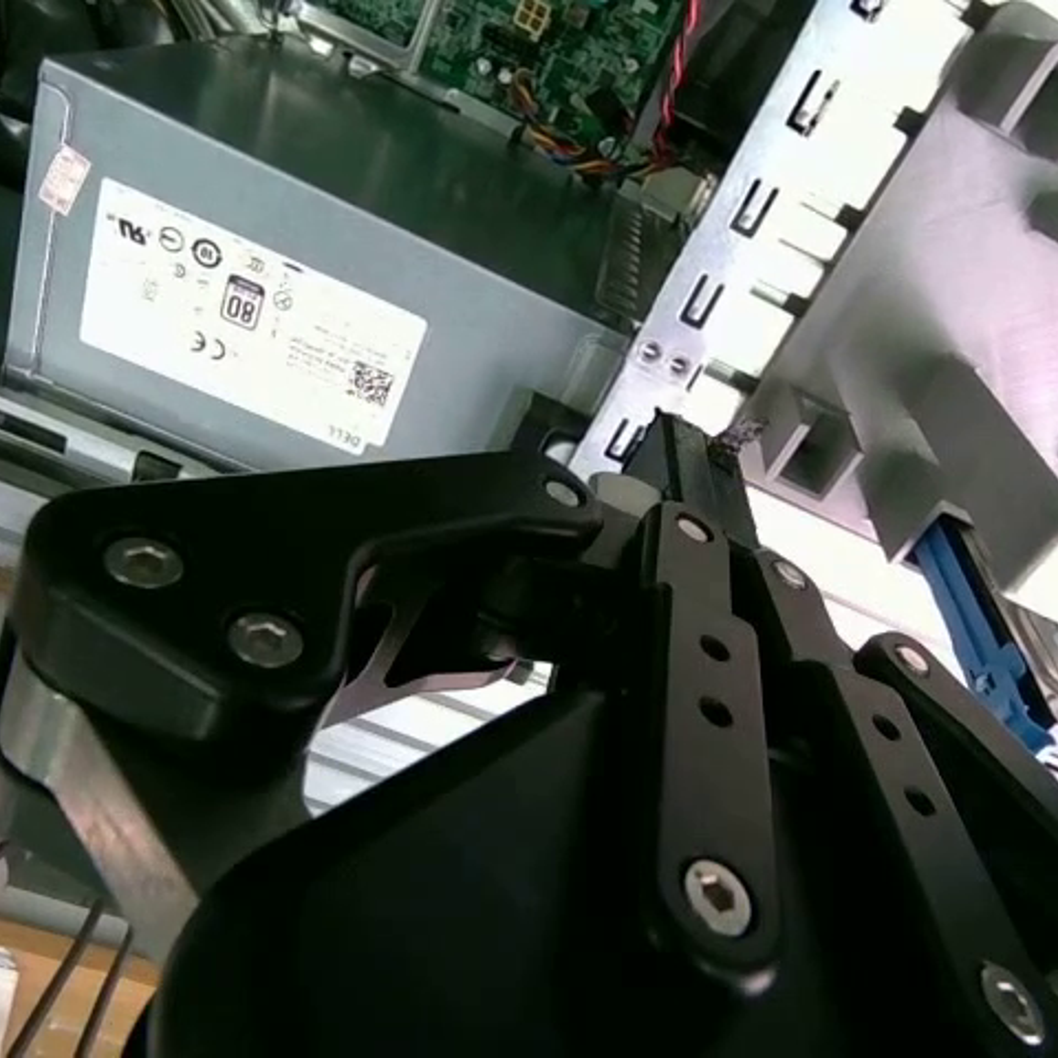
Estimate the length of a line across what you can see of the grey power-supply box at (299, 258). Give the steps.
Real size ≈ 13.2 cm
Edge pixels: (24, 225), (593, 294)
Size in the image = √((593 − 24)² + (294 − 225)²) = 573 px
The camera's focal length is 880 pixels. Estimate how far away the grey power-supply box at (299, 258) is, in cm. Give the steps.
Depth = focal length × real size / size in the image = 880 × 13.2 / 573 = 20.3 cm
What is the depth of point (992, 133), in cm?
31.8
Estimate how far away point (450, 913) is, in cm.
6.1
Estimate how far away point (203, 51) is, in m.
0.232
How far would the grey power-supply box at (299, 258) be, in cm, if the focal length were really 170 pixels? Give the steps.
Depth = focal length × real size / size in the image = 170 × 13.2 / 573 = 3.9 cm
